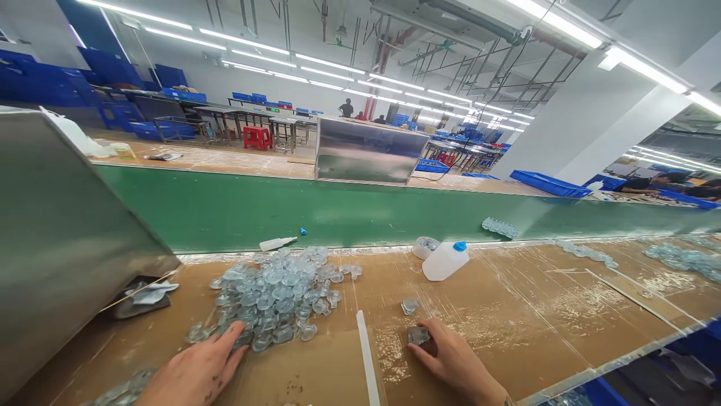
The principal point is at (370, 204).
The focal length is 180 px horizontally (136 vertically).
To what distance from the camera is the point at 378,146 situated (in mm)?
935

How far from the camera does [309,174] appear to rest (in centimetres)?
105.8

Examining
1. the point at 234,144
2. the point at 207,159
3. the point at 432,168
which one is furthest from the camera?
the point at 234,144

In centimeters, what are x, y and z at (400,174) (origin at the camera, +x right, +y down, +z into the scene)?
(18.4, -24.7, 109.2)

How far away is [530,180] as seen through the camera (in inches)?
81.45

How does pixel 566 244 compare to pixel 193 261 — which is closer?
pixel 193 261

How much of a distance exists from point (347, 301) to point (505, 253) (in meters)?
0.656

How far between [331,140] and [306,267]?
2.537 ft

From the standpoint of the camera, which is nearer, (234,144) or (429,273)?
(429,273)

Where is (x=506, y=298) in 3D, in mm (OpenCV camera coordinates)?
(384, 353, 498)

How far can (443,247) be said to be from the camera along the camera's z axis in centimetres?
44.4

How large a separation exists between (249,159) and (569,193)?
3036mm

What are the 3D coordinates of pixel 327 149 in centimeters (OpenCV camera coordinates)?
(-22.3, -37.2, 91.4)

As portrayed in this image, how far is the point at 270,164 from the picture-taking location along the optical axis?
109.3 centimetres

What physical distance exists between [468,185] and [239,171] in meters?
1.609

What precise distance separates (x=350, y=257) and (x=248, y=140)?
4.081 metres

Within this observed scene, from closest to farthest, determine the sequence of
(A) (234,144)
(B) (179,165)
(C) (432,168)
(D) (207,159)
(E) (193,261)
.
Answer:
(E) (193,261)
(B) (179,165)
(D) (207,159)
(C) (432,168)
(A) (234,144)

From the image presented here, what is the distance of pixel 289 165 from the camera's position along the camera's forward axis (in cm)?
112.5

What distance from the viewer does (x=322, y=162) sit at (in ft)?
3.147

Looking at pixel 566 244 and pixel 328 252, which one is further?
pixel 566 244

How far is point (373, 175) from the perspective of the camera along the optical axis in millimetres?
1068

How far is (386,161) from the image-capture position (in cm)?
102.8

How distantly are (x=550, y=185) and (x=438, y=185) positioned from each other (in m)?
1.600
